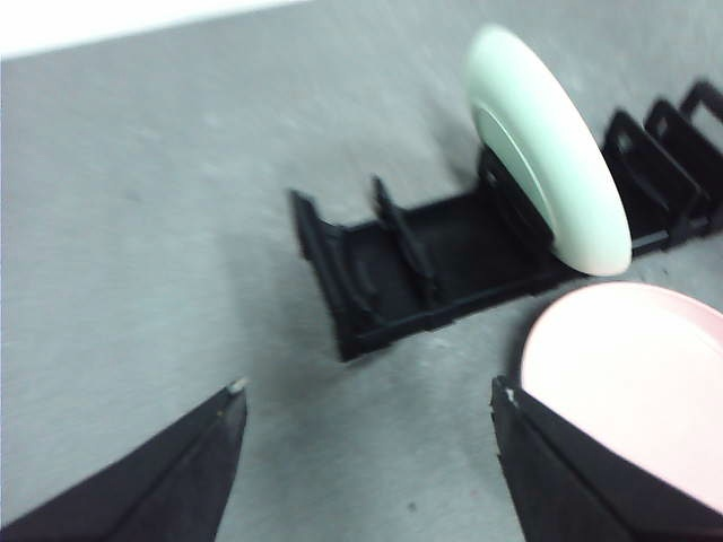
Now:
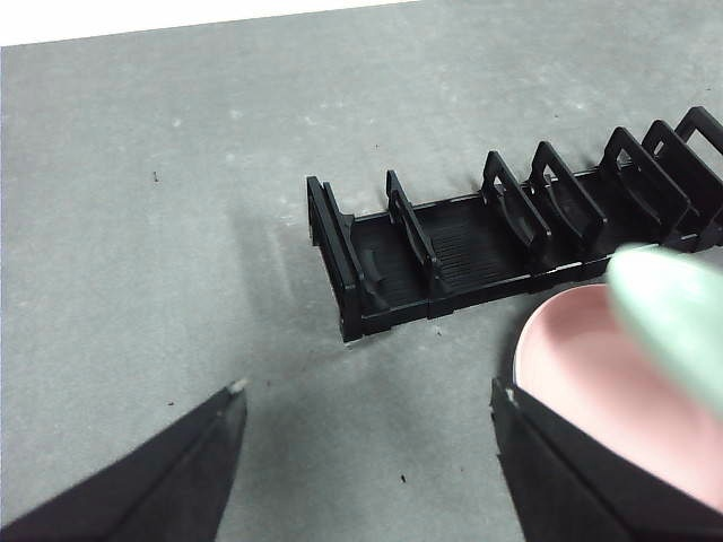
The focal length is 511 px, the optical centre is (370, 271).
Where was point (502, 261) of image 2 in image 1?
[502, 263]
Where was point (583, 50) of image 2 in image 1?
[576, 22]
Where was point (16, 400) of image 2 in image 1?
[4, 450]
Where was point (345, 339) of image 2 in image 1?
[342, 359]
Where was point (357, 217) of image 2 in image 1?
[346, 227]
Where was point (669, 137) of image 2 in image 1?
[671, 115]
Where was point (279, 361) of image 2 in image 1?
[274, 389]
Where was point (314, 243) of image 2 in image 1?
[305, 257]
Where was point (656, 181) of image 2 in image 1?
[662, 166]
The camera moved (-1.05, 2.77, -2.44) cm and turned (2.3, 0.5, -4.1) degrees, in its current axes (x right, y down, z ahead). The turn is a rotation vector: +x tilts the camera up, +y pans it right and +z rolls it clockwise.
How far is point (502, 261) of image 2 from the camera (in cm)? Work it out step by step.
Match in image 1: (502, 263)
Lens distortion: small
With the camera's turn undone = (502, 263) rotated by (-2.3, -0.5, 4.1) degrees = (497, 293)
Disparity in y = 293 − 261 = 32 px
Pixels from centre = 293 − 271 = 22 px
Depth = (focal length × move down − pixels from centre × move ahead) ÷ disparity = (511 × 2.77 − 22 × (-2.44)) ÷ 32 = (1415.47 − (-53.68)) ÷ 32 = 1469.15 ÷ 32 = 45.9 cm
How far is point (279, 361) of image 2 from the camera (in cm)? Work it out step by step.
Match in image 1: (274, 389)
Lens distortion: small
With the camera's turn undone = (274, 389) rotated by (-2.3, -0.5, 4.1) degrees = (259, 404)
Disparity in y = 404 − 361 = 43 px
Pixels from centre = 404 − 271 = 133 px
Depth = (focal length × move down − pixels from centre × move ahead) ÷ disparity = (511 × 2.77 − 133 × (-2.44)) ÷ 43 = (1415.47 − (-324.52)) ÷ 43 = 1739.99 ÷ 43 = 40.5 cm
